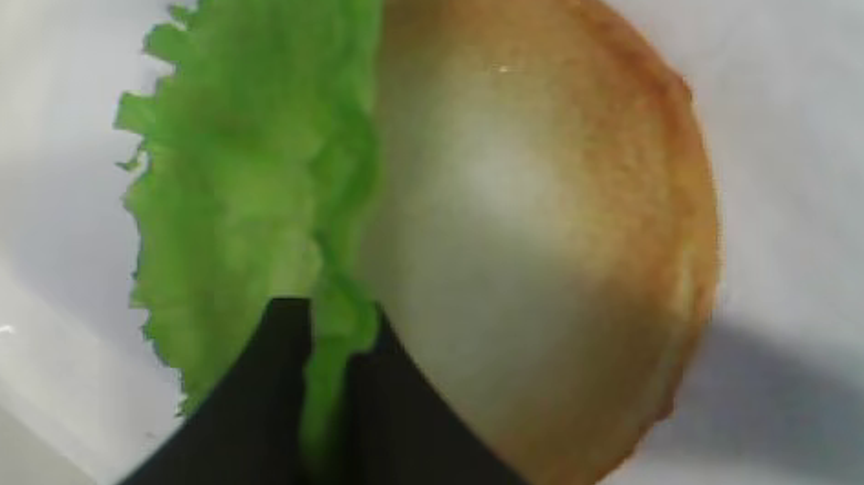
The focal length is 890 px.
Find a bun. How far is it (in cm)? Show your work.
Location: (540, 257)
Edges: (376, 213), (717, 243)
Apparent size = sqrt((717 - 376)^2 + (243 - 213)^2) = 342 px
Physical size: about 5.2 cm
Distance = focal length * physical size / apparent size = 890 * 5.2 / 342 = 13.5 cm
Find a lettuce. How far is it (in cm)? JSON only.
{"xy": [215, 150], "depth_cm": 15.2}
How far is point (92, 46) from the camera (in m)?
0.200
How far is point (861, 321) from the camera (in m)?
0.130
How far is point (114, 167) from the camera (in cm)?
20.3
